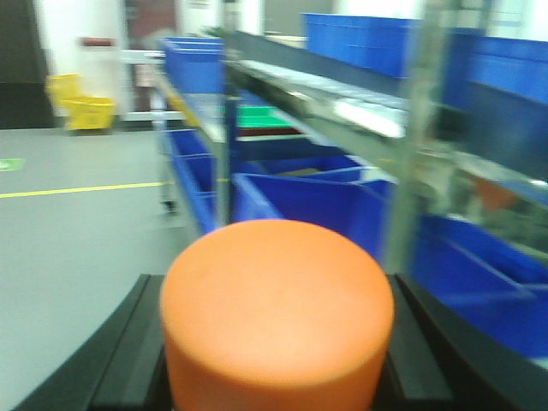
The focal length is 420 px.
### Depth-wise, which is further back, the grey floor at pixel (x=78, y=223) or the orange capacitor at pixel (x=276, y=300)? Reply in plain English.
Of the two, the grey floor at pixel (x=78, y=223) and the orange capacitor at pixel (x=276, y=300), the farther is the grey floor.

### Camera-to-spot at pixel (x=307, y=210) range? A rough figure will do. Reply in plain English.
The distance between the camera and the spot at pixel (x=307, y=210) comes out to 102 centimeters.

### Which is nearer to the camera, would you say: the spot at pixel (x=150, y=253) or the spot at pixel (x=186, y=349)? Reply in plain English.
Of the spot at pixel (x=150, y=253) and the spot at pixel (x=186, y=349), the camera is closer to the spot at pixel (x=186, y=349).

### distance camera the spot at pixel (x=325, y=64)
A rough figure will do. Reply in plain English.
The camera sees the spot at pixel (x=325, y=64) at a depth of 101 centimeters.

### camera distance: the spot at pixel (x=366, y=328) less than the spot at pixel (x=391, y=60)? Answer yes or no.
Yes

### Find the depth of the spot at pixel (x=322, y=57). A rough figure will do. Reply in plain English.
In camera coordinates, the spot at pixel (x=322, y=57) has a depth of 101 centimeters.

